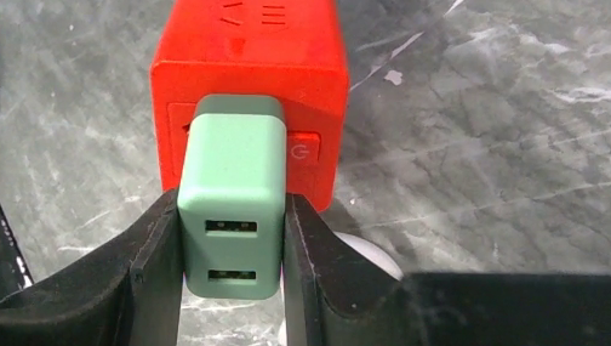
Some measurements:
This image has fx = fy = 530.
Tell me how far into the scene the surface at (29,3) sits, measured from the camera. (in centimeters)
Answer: ~33.2 centimeters
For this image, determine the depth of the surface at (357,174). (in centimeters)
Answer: ~25.1 centimeters
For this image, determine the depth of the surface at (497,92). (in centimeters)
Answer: ~22.8 centimeters
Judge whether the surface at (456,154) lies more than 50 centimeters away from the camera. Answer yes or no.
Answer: no
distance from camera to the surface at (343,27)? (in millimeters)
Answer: ~252 millimeters
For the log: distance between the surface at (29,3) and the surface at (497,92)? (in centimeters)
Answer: ~29.7 centimeters
